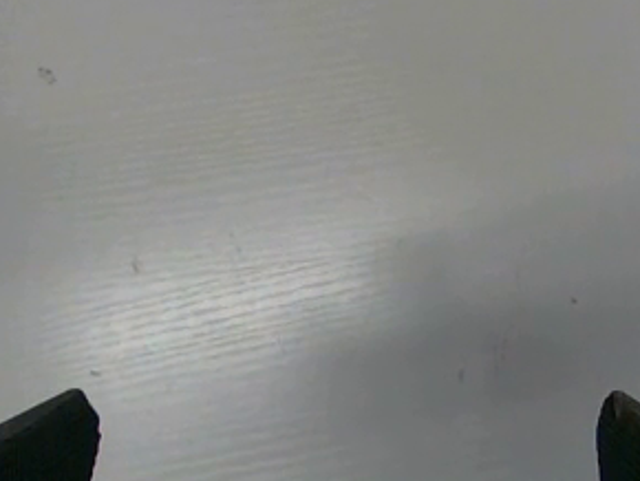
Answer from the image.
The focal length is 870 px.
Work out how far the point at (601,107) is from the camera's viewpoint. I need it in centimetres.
32.4 centimetres.
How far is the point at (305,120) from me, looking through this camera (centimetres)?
33.4 centimetres.
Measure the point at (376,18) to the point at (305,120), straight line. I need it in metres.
0.047 metres.
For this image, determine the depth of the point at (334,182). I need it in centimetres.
33.2 centimetres.
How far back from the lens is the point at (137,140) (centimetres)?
34.0 centimetres.
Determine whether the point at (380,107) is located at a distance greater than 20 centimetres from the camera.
Yes.
